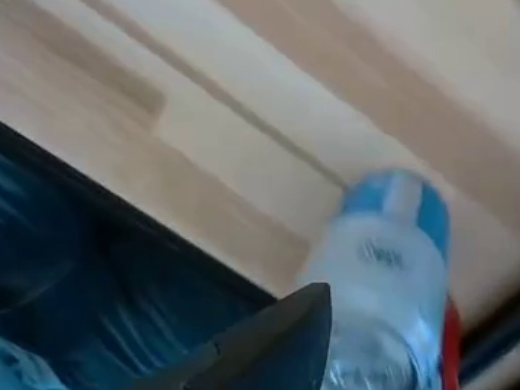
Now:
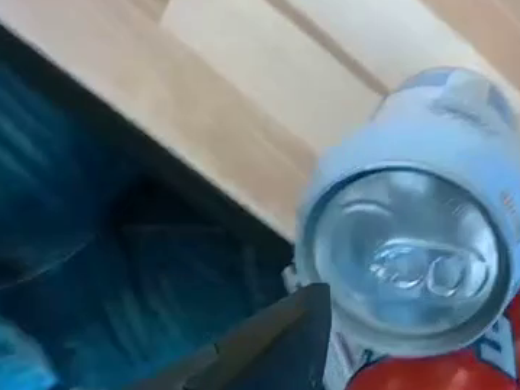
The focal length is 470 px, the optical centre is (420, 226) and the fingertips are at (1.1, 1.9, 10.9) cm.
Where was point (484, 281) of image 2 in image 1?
[403, 377]
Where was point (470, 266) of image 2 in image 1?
[390, 367]
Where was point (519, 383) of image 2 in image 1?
out of view
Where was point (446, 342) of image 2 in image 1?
out of view
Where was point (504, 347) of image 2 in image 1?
out of view
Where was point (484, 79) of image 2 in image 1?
[417, 178]
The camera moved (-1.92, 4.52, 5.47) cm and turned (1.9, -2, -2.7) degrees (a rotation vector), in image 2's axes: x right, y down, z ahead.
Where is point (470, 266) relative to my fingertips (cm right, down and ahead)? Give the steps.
In image 1: (390, 367)
Lens distortion: small
With the camera's turn undone = (390, 367) rotated by (-1.9, 2, 2.7) degrees = (399, 383)
Disparity in y = 383 - 266 = 117 px
Pixels from centre = 383 - 226 = 157 px
Depth = (focal length * move down - pixels from centre * move ahead) / disparity = (470 * 4.52 - 157 * 5.47) / 117 = (2124.4 - 858.79) / 117 = 1265.61 / 117 = 10.8 cm
Right of the camera = (x - centre x) * depth / focal length = (470 - 420) * 10.8 / 470 = 1.1 cm
Down from the camera = (y - centre y) * depth / focal length = (266 - 226) * 10.8 / 470 = 0.9 cm
From the fingertips = (right, down, depth) - fingertips = (1.1, 0.9, 10.8) - (1.1, 1.9, 10.9) = (0.0, -1.0, -0.1) cm
Between the fingers? yes
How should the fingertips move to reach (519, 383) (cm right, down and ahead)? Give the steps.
In image 1: out of view, so can't triangulate
Estimated depth ~ 15.4 cm
Right of the camera = (x - centre x) * depth / focal length = (519 - 420) * 15.4 / 470 = 3.2 cm
Down from the camera = (y - centre y) * depth / focal length = (383 - 226) * 15.4 / 470 = 5.1 cm
From the fingertips = (right, down, depth) - fingertips = (3.2, 5.1, 15.4) - (1.1, 1.9, 10.9) = (2.1, 3.2, 4.5) cm
Between the fingers? no
